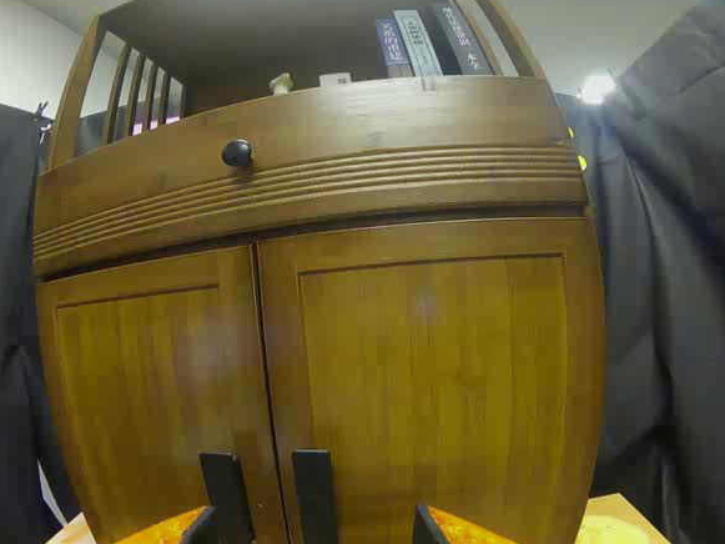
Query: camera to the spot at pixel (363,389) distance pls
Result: ~30 centimetres.
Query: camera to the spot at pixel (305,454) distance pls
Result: ~27 centimetres.
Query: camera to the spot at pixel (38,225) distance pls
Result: ~34 centimetres.
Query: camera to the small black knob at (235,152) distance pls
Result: ~31 centimetres.
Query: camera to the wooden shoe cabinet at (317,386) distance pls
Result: ~30 centimetres.
